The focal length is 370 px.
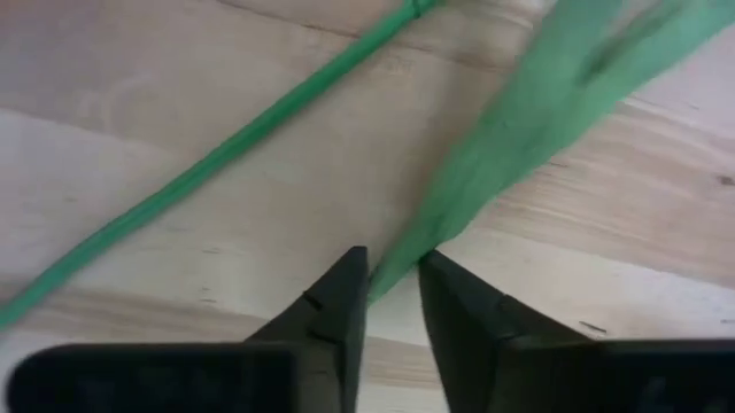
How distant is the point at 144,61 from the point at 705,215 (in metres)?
0.165

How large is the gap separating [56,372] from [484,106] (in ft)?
0.320

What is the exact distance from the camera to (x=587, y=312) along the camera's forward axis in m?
0.123

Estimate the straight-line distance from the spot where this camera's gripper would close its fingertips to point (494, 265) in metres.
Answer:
0.028

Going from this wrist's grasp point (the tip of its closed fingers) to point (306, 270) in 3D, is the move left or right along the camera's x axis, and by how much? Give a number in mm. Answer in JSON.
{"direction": "left", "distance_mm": 27}

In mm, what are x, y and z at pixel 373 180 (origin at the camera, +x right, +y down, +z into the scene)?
(2, -6, 100)

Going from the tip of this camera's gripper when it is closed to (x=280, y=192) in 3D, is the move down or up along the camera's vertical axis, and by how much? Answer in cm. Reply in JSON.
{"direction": "up", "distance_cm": 2.1}

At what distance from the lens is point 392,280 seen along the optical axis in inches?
4.27

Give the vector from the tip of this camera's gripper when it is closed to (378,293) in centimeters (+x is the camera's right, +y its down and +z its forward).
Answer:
(-0.7, 0.8, 0.0)

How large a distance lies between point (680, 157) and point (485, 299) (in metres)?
0.084

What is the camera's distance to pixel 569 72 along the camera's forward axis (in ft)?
0.320

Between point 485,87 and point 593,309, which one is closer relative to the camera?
point 485,87

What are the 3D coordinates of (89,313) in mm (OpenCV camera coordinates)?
(-76, 31, 102)

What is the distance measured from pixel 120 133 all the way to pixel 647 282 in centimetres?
16.2

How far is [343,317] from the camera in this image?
0.067m

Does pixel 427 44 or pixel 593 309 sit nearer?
pixel 427 44

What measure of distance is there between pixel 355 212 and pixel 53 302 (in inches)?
3.38

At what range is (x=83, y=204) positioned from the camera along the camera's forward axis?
9.5cm

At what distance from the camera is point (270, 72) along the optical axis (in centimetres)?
9.0

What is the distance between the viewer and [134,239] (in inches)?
3.85

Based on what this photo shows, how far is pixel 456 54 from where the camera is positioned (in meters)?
0.094

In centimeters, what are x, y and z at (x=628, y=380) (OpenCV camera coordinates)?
(2.5, 1.7, 3.5)

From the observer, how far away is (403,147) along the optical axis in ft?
0.324

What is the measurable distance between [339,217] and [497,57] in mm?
59
